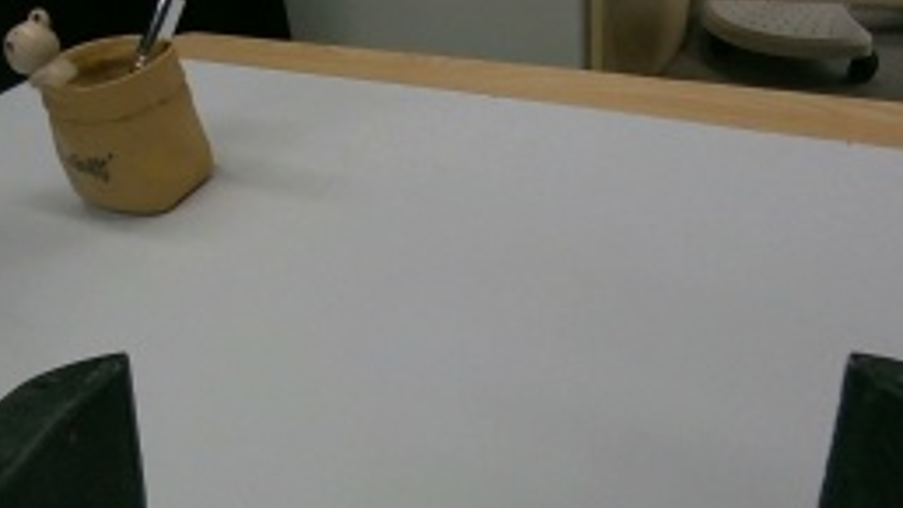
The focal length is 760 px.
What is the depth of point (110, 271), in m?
0.386
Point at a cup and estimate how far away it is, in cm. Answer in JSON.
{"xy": [120, 113], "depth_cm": 38.6}
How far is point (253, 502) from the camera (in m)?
0.261
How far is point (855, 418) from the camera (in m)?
0.089
